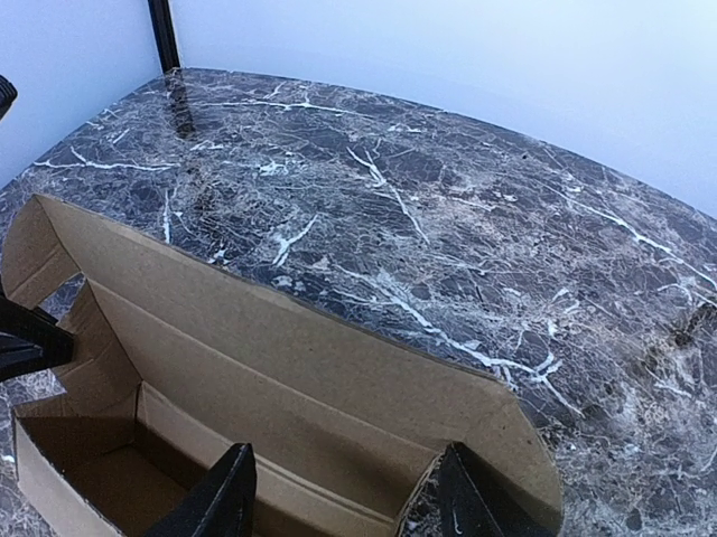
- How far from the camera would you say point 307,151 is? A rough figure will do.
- 17 inches
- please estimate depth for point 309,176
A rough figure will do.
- 16 inches
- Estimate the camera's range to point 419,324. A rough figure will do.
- 11 inches
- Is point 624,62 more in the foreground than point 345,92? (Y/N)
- Y
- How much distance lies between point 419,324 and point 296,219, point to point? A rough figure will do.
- 6 inches
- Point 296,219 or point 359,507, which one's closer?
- point 359,507
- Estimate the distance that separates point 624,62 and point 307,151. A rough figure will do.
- 18 inches
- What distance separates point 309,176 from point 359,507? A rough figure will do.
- 13 inches
